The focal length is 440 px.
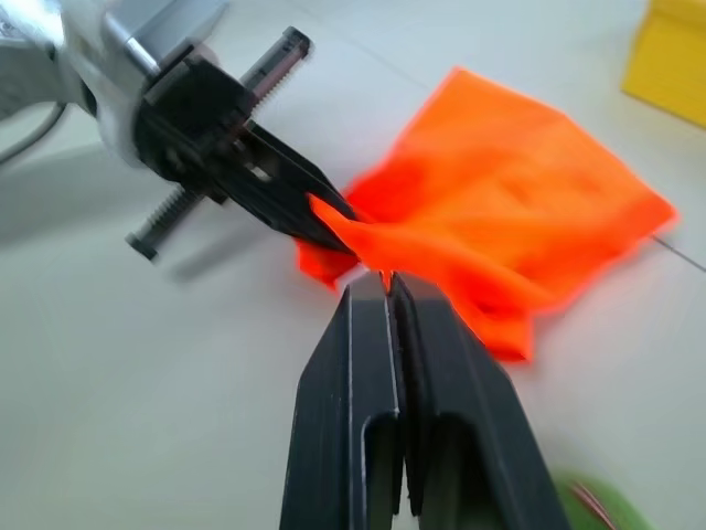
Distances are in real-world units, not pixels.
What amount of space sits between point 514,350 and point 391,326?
0.407ft

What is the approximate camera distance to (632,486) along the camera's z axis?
0.496ft

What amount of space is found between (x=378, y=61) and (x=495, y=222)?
0.853ft

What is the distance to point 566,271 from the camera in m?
0.205

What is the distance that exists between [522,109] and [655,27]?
188mm

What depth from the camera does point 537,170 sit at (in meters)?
0.226

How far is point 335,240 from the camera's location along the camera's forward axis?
18.8 centimetres

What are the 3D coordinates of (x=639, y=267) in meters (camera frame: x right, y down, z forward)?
(0.152, 0.001, 0.225)

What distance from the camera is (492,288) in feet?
0.598

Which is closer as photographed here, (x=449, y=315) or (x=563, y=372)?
(x=449, y=315)

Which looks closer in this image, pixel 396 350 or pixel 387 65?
pixel 396 350

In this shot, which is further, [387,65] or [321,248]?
[387,65]

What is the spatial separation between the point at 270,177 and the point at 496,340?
0.382ft

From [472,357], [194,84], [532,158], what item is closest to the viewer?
[472,357]

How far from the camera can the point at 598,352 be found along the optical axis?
0.620 feet

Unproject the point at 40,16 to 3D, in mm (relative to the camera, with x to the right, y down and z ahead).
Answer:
(-122, -99, 170)

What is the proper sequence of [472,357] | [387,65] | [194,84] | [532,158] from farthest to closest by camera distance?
1. [387,65]
2. [532,158]
3. [194,84]
4. [472,357]

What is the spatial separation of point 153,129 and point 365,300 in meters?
0.138

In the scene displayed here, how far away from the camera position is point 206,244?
231mm

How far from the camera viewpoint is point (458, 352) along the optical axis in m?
0.066

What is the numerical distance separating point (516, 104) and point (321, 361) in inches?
9.39

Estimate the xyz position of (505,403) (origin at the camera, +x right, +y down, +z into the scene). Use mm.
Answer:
(22, 19, 61)

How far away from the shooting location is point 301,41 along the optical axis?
20.5 cm
